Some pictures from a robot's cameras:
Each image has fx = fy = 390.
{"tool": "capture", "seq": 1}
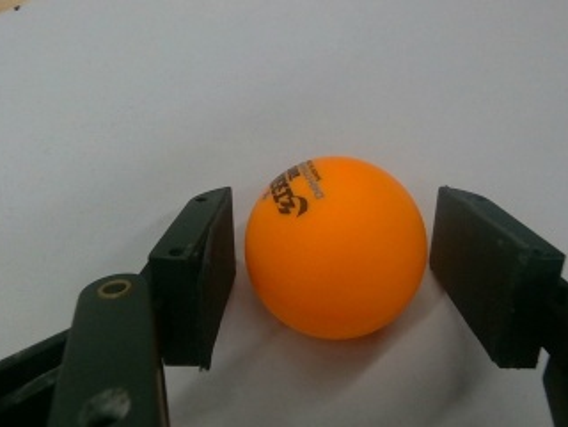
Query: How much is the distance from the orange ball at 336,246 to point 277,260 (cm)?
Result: 1.2 cm
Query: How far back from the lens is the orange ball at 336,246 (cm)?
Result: 7.2 cm
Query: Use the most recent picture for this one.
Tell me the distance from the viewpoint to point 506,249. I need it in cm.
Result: 6.6 cm
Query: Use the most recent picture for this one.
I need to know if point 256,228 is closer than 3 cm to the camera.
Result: no
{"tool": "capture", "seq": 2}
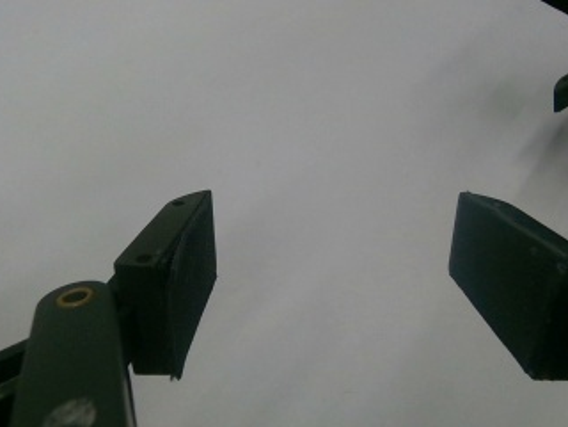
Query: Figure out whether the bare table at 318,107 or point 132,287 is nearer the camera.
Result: point 132,287
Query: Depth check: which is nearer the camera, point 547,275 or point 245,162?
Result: point 547,275
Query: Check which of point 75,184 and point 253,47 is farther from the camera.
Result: point 253,47
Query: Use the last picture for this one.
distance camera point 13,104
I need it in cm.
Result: 23.3 cm
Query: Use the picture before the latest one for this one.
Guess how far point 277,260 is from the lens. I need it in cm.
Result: 7.6 cm
